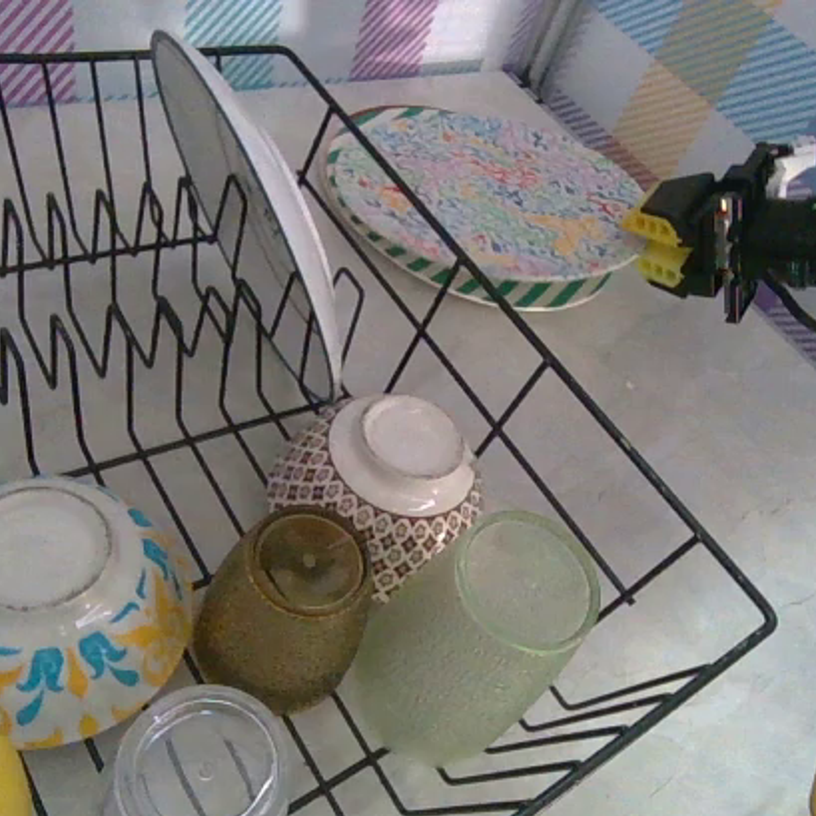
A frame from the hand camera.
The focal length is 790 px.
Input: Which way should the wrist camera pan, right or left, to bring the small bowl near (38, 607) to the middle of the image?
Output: left
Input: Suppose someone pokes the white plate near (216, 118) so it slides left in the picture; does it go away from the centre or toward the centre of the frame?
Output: away from the centre
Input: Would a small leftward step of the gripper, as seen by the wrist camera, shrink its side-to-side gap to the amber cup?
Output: yes
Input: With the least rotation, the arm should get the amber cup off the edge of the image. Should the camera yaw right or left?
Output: right
